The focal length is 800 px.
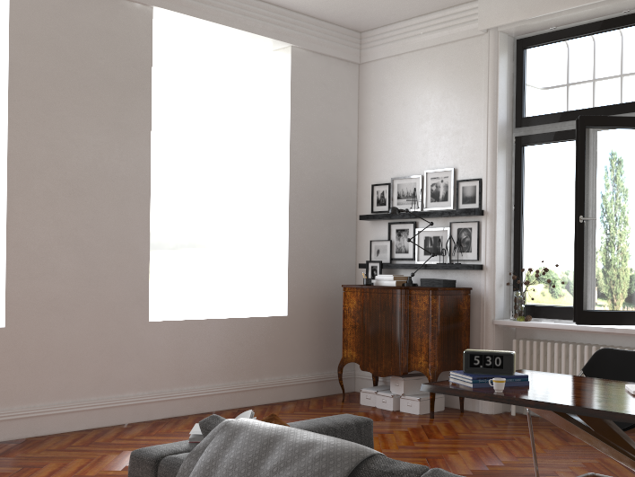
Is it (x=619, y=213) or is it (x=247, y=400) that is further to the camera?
(x=247, y=400)

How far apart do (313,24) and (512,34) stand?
206 centimetres

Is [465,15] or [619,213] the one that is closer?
[619,213]

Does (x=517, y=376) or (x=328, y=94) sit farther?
(x=328, y=94)

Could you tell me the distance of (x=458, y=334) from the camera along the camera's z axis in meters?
7.51

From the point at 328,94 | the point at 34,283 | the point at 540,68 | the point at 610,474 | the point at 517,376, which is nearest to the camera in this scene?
the point at 517,376

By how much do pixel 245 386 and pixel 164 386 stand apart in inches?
35.9

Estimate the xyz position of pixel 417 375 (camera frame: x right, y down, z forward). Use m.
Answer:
(0.98, 1.34, 7.72)

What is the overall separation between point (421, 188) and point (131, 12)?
3.28 meters

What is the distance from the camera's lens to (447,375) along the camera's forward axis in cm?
792

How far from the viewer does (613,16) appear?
23.3ft

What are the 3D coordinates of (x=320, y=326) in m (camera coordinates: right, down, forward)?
(0.03, 0.94, 8.49)

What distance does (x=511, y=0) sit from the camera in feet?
24.2

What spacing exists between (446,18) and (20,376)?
521 centimetres

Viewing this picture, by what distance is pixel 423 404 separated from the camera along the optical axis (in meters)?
7.48

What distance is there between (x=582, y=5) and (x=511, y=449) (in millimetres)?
3796

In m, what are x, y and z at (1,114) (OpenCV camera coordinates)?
(-2.48, -0.97, 6.32)

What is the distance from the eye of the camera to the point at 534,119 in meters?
7.62

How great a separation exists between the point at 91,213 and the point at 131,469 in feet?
12.9

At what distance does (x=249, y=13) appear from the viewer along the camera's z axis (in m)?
7.84

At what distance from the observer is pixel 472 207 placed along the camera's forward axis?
25.4 ft

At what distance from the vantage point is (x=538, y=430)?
6.76 meters

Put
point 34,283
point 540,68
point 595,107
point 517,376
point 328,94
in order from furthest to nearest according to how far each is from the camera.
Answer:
point 328,94
point 540,68
point 595,107
point 34,283
point 517,376
